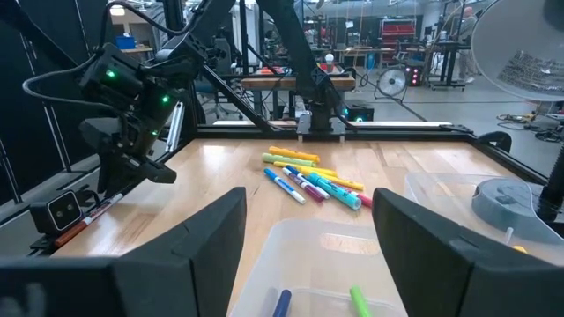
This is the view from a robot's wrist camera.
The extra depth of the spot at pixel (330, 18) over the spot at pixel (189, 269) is 156.3 inches.
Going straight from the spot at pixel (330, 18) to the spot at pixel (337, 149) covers 153.4 inches.
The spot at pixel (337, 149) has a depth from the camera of 27.9 inches.
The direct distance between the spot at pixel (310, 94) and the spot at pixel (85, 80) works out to 18.1 inches.
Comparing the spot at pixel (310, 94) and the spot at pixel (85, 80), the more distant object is the spot at pixel (310, 94).
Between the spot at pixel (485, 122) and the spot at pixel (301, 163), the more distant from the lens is the spot at pixel (485, 122).
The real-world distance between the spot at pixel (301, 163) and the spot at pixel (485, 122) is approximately 134.9 inches.
